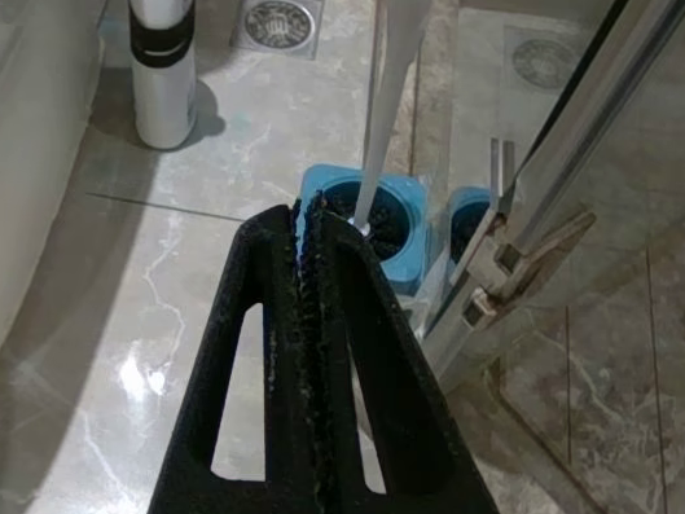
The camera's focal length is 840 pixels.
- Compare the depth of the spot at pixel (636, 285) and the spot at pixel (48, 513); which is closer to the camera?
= spot at pixel (48, 513)
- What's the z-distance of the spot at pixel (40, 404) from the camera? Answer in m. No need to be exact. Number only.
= 0.72
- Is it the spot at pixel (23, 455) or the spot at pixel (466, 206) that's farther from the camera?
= spot at pixel (23, 455)
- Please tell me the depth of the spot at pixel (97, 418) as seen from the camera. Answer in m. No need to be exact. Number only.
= 0.72
